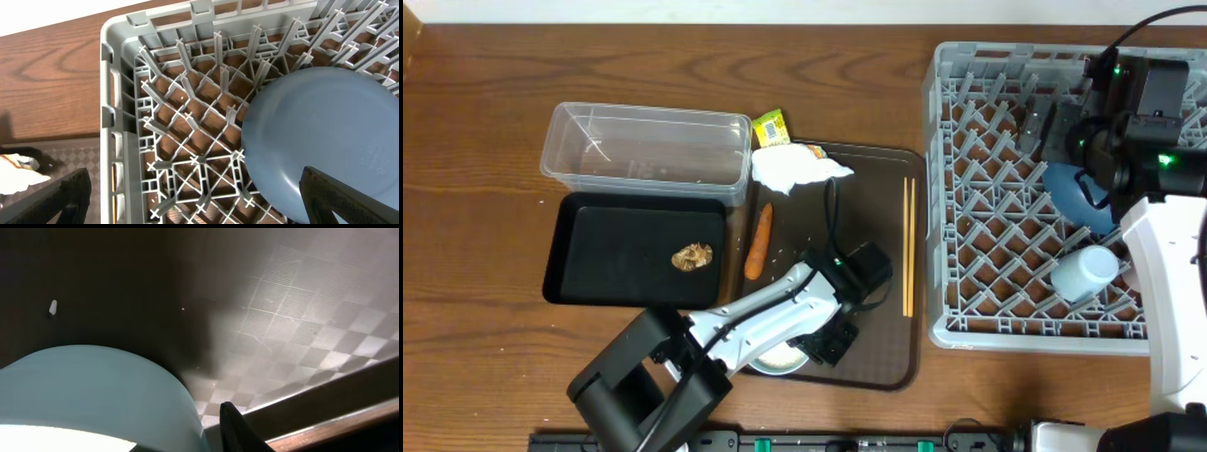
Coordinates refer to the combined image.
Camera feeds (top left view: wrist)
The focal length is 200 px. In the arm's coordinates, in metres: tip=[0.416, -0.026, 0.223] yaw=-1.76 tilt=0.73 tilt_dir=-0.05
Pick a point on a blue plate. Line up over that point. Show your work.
Blue plate: pixel (324, 137)
Where the gripper would land: (216, 177)
Gap right in the image ≈ 0.119 m
Gap up in the image ≈ 0.042 m
Image right, in the arm's axes = (cos(yaw), sin(yaw)) = (cos(-1.76), sin(-1.76)) = (-0.188, -0.982)
Image up, in the arm's axes = (-sin(yaw), cos(yaw)) = (0.982, -0.188)
Move = gap right * image right + gap up * image up = 0.119 * (-0.188, -0.982) + 0.042 * (0.982, -0.188) = (0.019, -0.125) m
Goal = tip + move = (0.416, -0.026) + (0.019, -0.125) = (0.435, -0.151) m
Length of the move = sqrt(0.019^2 + (-0.125)^2) = 0.126 m
Lined up already (within 0.02 m)? 0.126 >= 0.02, so no
